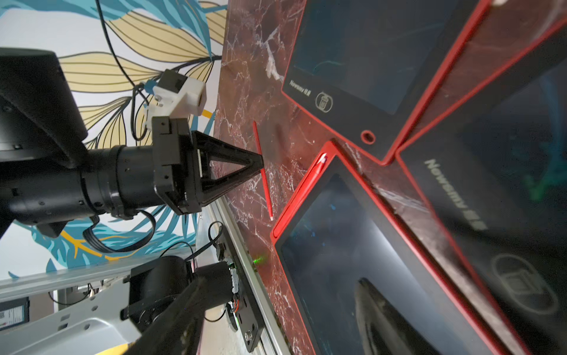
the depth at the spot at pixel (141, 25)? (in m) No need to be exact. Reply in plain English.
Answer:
The z-distance from the camera to the spot at pixel (141, 25) is 0.38 meters.
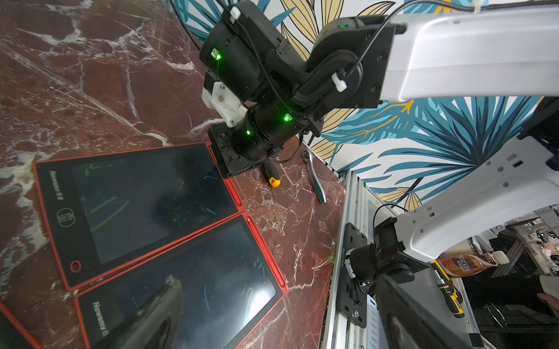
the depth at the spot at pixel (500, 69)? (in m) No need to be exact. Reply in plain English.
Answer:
The z-distance from the camera to the spot at pixel (500, 69) is 0.15 meters.
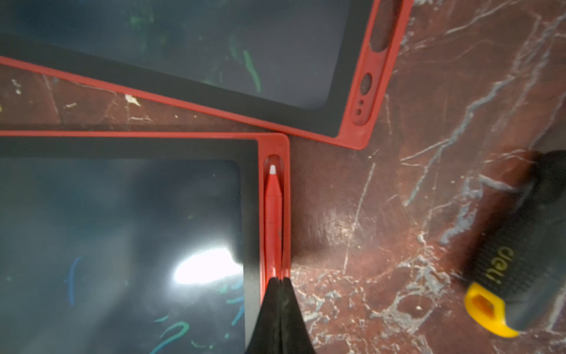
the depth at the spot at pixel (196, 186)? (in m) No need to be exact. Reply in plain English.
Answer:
The z-distance from the camera to the spot at pixel (196, 186) is 0.10 meters.
